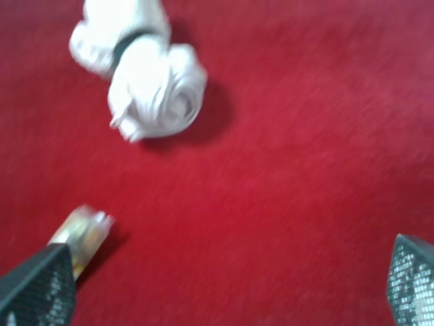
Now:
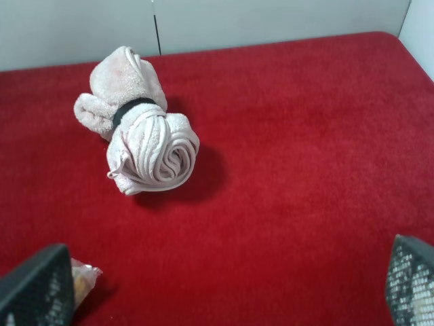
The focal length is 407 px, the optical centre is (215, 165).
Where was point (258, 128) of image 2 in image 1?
[268, 55]
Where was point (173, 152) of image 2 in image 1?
[177, 95]
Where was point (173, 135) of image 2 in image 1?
[176, 78]
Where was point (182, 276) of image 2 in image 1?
[191, 221]
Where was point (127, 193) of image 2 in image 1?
[132, 140]
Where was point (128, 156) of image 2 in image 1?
[131, 102]
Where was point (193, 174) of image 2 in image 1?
[200, 113]
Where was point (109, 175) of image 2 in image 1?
[112, 124]
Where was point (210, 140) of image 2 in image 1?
[218, 72]
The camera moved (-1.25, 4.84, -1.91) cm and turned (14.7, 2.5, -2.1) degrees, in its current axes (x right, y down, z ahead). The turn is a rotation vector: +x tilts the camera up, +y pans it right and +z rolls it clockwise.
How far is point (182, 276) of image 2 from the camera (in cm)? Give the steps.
In image 1: (191, 221)
Lens distortion: small
Corrected for the turn = (191, 221) rotated by (-14.7, -2.5, 2.1) degrees = (166, 333)
Shift in y = 333 − 276 = 57 px
Pixels from centre = 333 − 165 = 168 px
Depth = (focal length × move down − pixels from centre × move ahead) ÷ shift = (407 × 4.84 − 168 × (-1.91)) ÷ 57 = (1969.88 − (-320.88)) ÷ 57 = 2290.76 ÷ 57 = 40.2 cm
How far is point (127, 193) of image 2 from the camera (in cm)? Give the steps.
In image 1: (132, 140)
Lens distortion: small
Corrected for the turn = (132, 140) rotated by (-14.7, -2.5, 2.1) degrees = (111, 242)
Shift in y = 242 − 193 = 49 px
Pixels from centre = 242 − 165 = 77 px
Depth = (focal length × move down − pixels from centre × move ahead) ÷ shift = (407 × 4.84 − 77 × (-1.91)) ÷ 49 = (1969.88 − (-147.07)) ÷ 49 = 2116.95 ÷ 49 = 43.2 cm
